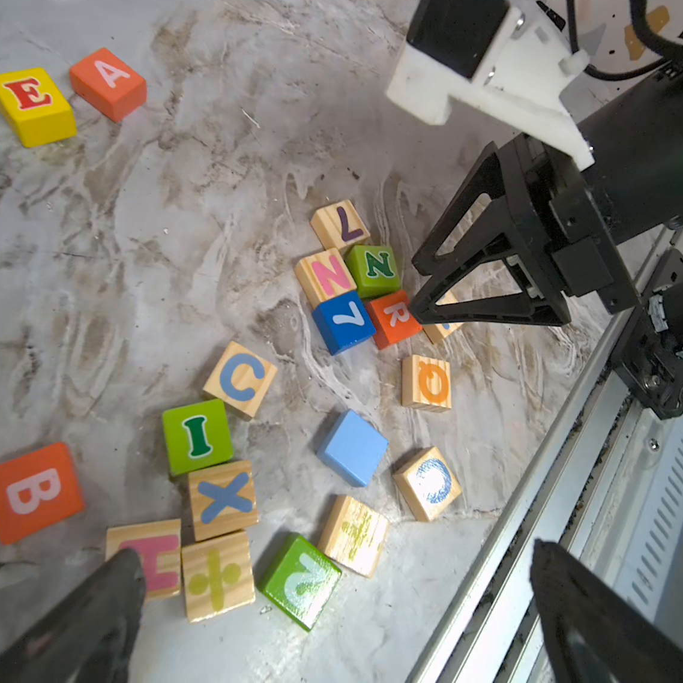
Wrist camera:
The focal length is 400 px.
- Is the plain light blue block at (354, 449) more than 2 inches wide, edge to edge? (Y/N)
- N
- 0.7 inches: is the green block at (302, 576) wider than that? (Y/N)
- Y
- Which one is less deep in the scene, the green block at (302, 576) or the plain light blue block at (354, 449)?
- The green block
